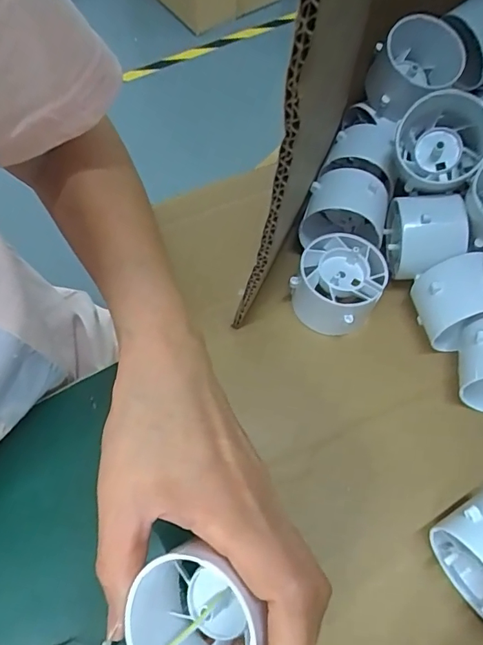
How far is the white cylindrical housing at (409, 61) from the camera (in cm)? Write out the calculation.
Endpoints: (371, 107), (451, 26)
Physical size ≈ 6.9 cm
Size in pixels = sqrt((451 - 371)^2 + (107 - 26)^2) = 114 px
Focal length ≈ 470 px
Distance = focal length * physical size / size in pixels = 470 * 6.9 / 114 = 28.4 cm
